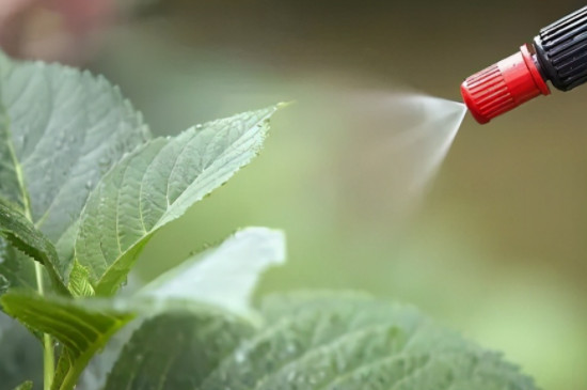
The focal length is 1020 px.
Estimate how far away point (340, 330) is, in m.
0.24
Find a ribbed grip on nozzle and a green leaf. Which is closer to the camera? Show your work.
Ribbed grip on nozzle: pixel (504, 86), depth ≈ 38.1 cm
Green leaf: pixel (161, 190), depth ≈ 30.8 cm
Depths: 30.8 < 38.1
Answer: green leaf
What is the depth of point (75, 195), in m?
0.35
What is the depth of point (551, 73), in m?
0.38
